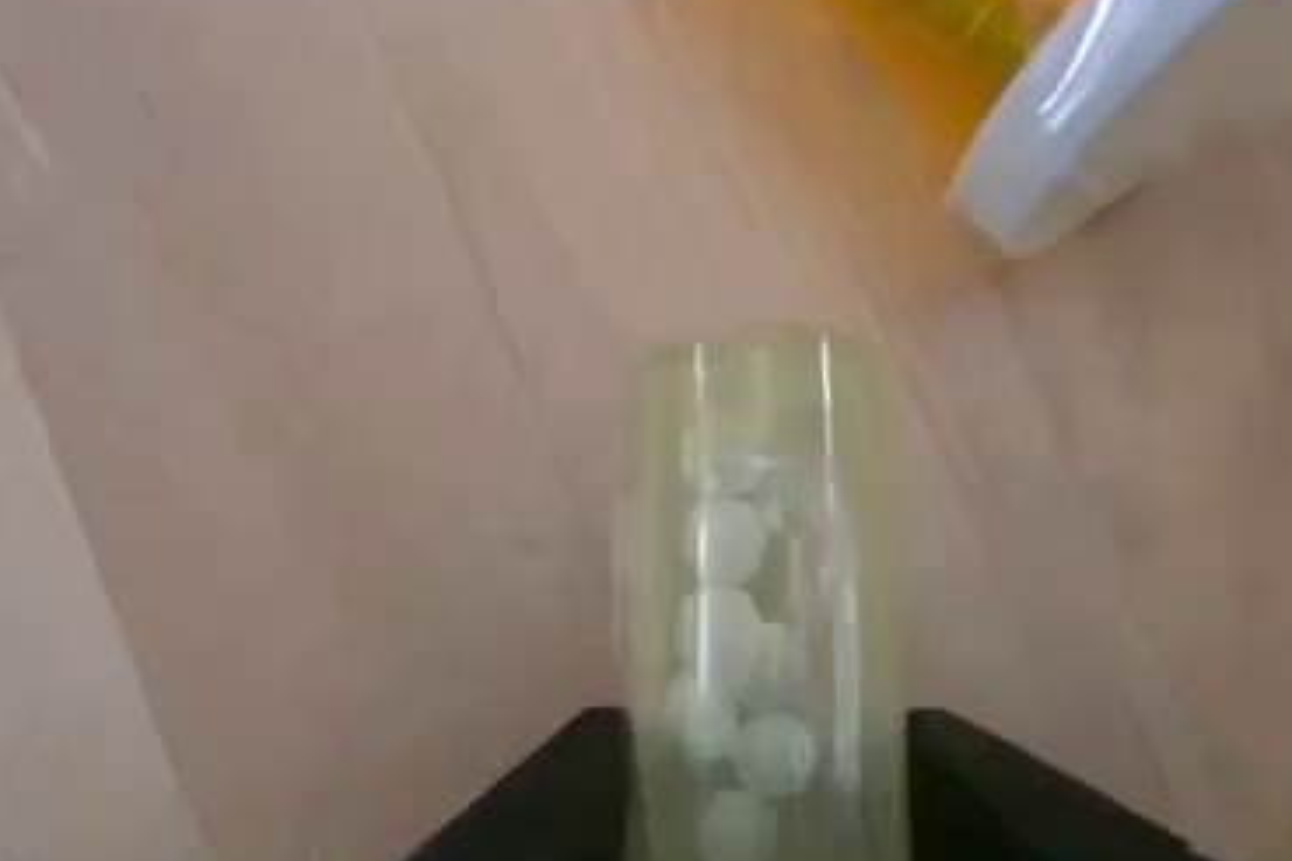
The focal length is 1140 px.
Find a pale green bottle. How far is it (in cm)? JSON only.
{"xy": [754, 691], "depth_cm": 9.6}
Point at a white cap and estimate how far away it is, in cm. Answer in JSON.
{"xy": [1052, 61], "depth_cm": 8.0}
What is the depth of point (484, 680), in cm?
11.4
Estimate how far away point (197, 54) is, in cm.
11.8
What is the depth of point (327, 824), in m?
0.11
